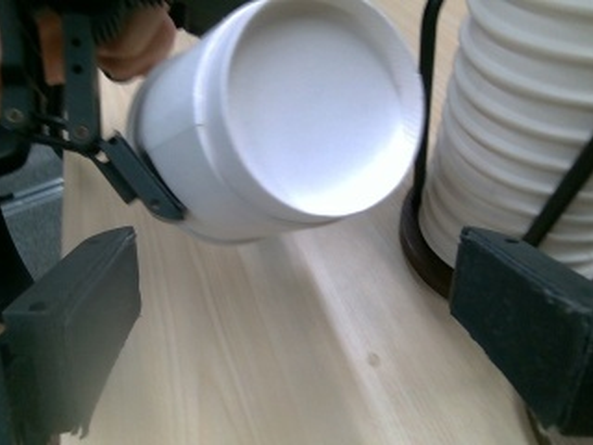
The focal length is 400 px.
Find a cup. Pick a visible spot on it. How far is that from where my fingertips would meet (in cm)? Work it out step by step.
Where the fingertips would meet: at (290, 253), depth ≈ 11.2 cm
Cup: at (277, 115), depth ≈ 10.4 cm
Forward = object depth - fingertip depth = 10.4 - 11.2 = -0.8 cm
Right of the fingertips ≈ -0.4 cm
Down from the fingertips ≈ -3.6 cm
Total distance = sqrt(forward^2 + right^2 + down^2) = sqrt((-0.8)^2 + (-0.4)^2 + (-3.6)^2) = 3.7 cm
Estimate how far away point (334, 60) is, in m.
0.11
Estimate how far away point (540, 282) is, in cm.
7.0
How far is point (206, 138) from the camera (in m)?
0.11
